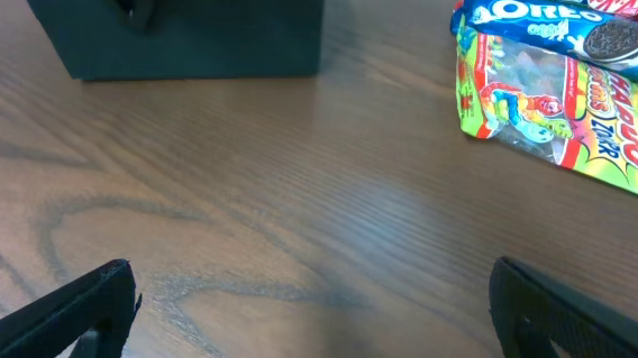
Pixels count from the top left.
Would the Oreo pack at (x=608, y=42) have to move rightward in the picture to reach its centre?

no

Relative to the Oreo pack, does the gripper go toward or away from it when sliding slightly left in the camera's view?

away from

